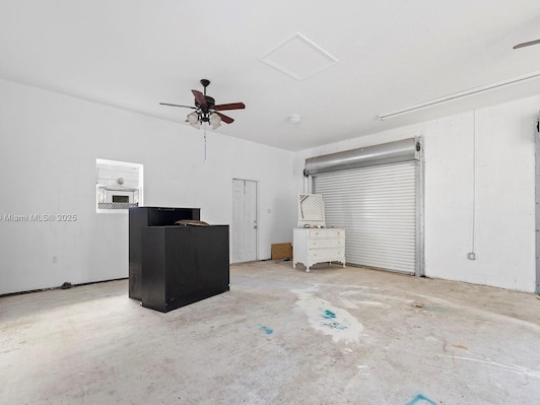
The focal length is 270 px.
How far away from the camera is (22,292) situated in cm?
387

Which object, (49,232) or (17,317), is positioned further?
(49,232)

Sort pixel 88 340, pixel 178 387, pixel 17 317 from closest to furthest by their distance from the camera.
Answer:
pixel 178 387 → pixel 88 340 → pixel 17 317

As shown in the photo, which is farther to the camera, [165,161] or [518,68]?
[165,161]

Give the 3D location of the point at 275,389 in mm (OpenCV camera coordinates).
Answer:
(36, 1244, 1717)

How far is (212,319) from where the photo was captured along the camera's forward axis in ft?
9.60

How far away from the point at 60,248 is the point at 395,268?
6254 millimetres

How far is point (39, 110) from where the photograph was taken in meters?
4.18

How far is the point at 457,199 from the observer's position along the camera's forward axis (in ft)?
16.2

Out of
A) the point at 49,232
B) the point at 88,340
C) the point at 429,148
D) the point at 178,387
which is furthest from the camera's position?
the point at 429,148

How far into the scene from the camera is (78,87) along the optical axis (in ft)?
13.5

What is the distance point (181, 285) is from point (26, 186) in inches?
114

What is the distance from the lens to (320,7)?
250cm

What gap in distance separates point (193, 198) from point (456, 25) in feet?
16.1

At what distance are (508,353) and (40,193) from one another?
5.99 m

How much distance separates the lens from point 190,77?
146 inches

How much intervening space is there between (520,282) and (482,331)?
94.1 inches

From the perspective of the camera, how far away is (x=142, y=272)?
137 inches

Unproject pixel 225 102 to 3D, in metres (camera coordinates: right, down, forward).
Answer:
(-0.72, -1.62, 4.49)

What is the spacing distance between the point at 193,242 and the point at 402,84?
3643mm

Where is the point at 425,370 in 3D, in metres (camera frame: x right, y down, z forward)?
(1.16, 1.26, 1.93)

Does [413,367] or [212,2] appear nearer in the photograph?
[413,367]

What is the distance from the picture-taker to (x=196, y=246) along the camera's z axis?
11.8ft
